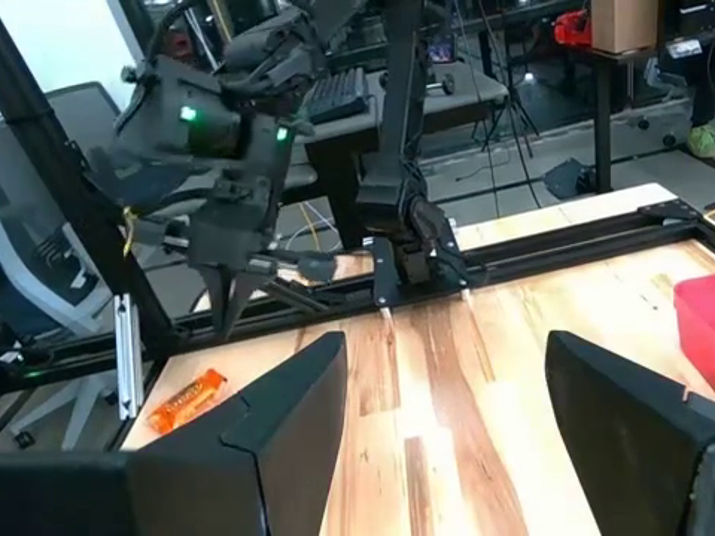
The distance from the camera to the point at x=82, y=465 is 3.7 centimeters.
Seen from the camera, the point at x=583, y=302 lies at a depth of 54.1 centimeters.
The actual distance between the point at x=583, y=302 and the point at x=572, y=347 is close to 50.4 centimeters.
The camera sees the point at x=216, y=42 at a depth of 334.2 centimeters.
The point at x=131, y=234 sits 43.8 centimeters from the camera.
